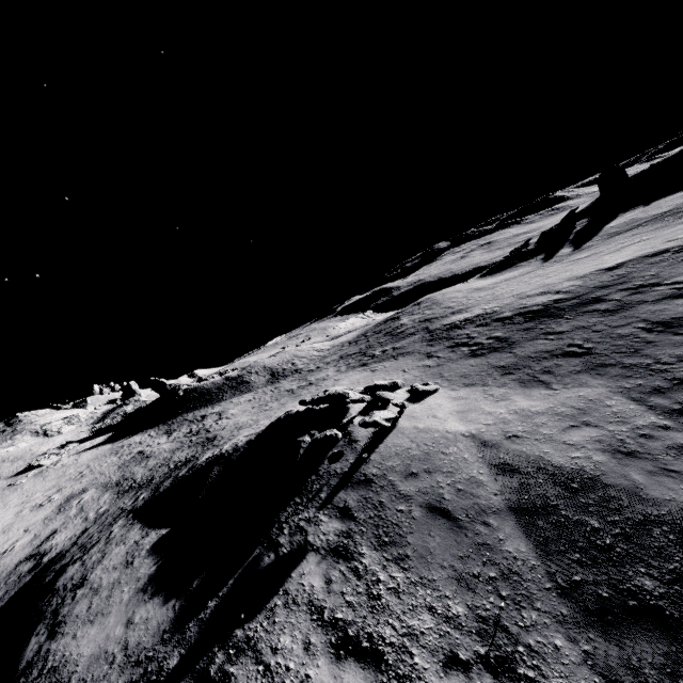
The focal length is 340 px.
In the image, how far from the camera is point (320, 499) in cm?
959

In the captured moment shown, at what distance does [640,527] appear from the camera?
19.2 feet

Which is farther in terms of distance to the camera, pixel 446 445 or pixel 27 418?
pixel 27 418

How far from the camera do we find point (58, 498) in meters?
24.8

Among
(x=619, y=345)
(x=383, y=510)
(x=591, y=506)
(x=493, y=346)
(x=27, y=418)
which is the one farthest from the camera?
(x=27, y=418)

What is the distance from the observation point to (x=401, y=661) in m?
5.40

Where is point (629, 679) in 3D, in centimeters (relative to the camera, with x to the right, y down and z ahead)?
(379, 445, 450)

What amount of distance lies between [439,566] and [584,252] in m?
29.3

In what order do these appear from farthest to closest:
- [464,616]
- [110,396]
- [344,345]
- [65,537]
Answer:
[110,396]
[344,345]
[65,537]
[464,616]

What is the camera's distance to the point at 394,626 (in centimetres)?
592

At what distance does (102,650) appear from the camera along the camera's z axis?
25.5ft

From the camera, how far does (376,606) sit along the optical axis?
6336 mm

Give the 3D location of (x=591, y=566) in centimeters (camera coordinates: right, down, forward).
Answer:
(420, 377, 573)

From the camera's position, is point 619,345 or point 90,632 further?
point 619,345

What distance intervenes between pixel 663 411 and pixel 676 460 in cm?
168

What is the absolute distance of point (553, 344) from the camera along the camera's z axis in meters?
12.9

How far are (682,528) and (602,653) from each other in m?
2.43

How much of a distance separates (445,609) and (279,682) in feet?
9.79

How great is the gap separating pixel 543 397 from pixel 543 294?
37.8 ft

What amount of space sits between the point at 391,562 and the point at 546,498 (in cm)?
350

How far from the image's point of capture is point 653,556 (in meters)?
5.44

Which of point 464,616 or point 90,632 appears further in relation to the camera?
point 90,632

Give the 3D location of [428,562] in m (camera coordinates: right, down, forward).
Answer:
(1.75, 4.46, 6.88)
